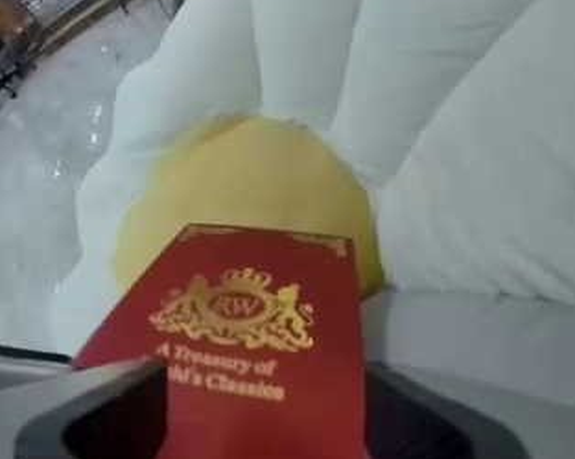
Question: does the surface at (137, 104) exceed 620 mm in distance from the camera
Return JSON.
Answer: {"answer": false}

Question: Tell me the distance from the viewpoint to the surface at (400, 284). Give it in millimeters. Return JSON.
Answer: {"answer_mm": 255}

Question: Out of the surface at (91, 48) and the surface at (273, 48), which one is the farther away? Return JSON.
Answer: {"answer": "surface at (91, 48)"}

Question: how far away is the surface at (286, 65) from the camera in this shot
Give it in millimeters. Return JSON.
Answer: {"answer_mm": 362}

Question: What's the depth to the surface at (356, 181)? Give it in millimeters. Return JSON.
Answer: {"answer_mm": 325}

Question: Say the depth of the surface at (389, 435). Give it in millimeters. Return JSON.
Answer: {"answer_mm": 68}

